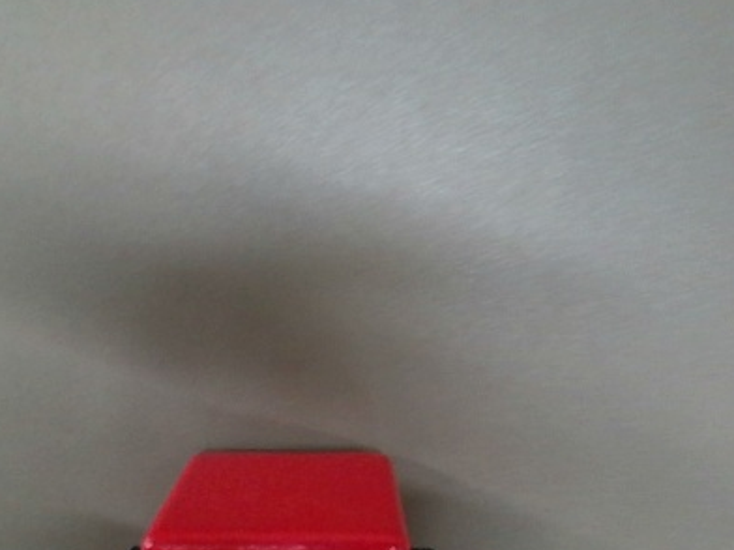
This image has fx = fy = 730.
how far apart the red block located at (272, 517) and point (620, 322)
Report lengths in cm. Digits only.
9.7
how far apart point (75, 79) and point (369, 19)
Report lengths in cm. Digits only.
7.0
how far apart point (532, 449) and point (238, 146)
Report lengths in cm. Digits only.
10.4
